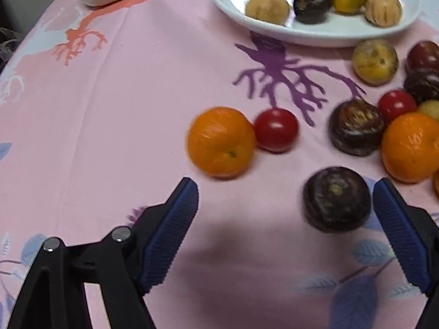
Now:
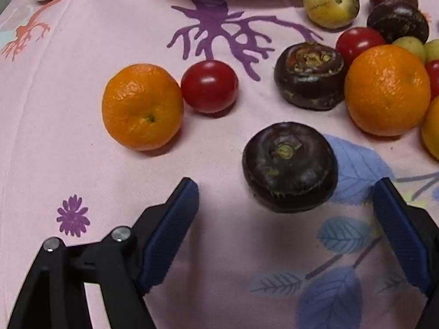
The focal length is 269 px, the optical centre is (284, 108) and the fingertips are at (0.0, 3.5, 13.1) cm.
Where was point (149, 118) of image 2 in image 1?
[230, 154]
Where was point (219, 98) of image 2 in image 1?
[284, 140]
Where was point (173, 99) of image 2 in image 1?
[251, 140]
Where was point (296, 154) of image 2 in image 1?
[344, 192]
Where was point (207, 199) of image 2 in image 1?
[270, 219]
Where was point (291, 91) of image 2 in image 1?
[340, 141]
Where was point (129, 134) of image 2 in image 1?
[213, 164]
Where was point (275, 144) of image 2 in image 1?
[329, 183]
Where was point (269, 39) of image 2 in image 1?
[323, 90]
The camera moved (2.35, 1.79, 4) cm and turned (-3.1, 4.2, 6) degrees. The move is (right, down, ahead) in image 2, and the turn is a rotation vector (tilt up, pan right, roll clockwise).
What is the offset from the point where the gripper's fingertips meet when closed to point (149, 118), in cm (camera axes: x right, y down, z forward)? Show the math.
In image 1: (230, 154)
Lens distortion: too large to triangulate
Depth ≈ 11.6 cm
Right of the camera ≈ -6.4 cm
Down from the camera ≈ 0.5 cm
From the fingertips = (right, down, depth) - fingertips = (-6.4, 0.5, 11.6) - (0.0, 3.5, 13.1) = (-6.4, -3.0, -1.5) cm
Would closing now pinch that exact spot? no
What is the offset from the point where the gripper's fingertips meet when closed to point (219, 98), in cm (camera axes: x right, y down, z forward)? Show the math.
In image 1: (284, 140)
Lens distortion: small
Corrected for the turn = (284, 140) rotated by (3.1, -4.2, -6) degrees = (267, 126)
Disparity in x = 267 - 219 = 48 px
Pixels from centre = 267 - 284 = -17 px
Depth = (focal length × move right - pixels from centre × move ahead) / disparity = (269 × 2.35 - (-17) × 4) / 48 = (632.15 - (-68)) / 48 = 700.15 / 48 = 14.6 cm
Right of the camera = (x - centre x) × depth / focal length = (219 - 284) × 14.6 / 269 = -3.5 cm
Down from the camera = (y - centre y) × depth / focal length = (98 - 108) × 14.6 / 269 = -0.5 cm
From the fingertips = (right, down, depth) - fingertips = (-3.5, -0.5, 14.6) - (0.0, 3.5, 13.1) = (-3.5, -4.0, 1.5) cm
Would closing now pinch that exact spot? no
